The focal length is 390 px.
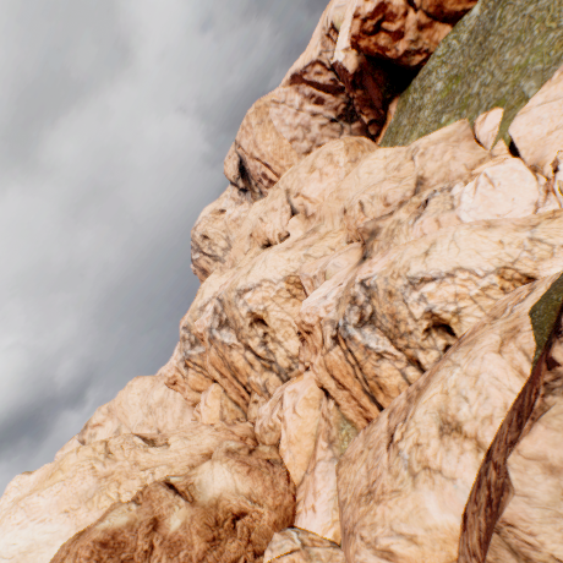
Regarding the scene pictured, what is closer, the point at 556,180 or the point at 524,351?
the point at 524,351

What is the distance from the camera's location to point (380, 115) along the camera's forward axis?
63.4 metres

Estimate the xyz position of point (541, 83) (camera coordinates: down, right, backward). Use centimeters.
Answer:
(-1284, 1693, -2695)

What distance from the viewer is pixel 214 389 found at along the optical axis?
5972 centimetres

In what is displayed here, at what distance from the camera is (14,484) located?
3355 centimetres

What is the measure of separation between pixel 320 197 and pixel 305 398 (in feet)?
107

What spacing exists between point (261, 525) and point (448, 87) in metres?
44.6

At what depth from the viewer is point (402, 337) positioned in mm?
21016

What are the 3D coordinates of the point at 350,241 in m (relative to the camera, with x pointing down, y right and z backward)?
(-3.91, 6.88, -39.92)

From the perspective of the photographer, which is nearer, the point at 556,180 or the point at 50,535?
the point at 556,180

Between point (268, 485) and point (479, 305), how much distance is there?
18812mm

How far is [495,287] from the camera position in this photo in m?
19.0

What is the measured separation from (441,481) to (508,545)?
268 centimetres

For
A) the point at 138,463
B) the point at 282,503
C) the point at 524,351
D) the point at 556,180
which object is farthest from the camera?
the point at 138,463

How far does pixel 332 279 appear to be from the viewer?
117 ft

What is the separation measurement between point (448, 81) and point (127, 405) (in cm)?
7439

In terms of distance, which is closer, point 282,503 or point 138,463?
point 282,503

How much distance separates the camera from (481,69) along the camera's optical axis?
36486 mm

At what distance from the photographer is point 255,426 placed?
37.0m

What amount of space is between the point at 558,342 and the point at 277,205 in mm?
57711

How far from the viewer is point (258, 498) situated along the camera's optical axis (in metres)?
26.0

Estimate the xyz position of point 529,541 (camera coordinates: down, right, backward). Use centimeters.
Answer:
(142, 135, -213)

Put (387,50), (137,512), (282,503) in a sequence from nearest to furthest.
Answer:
(137,512) < (282,503) < (387,50)
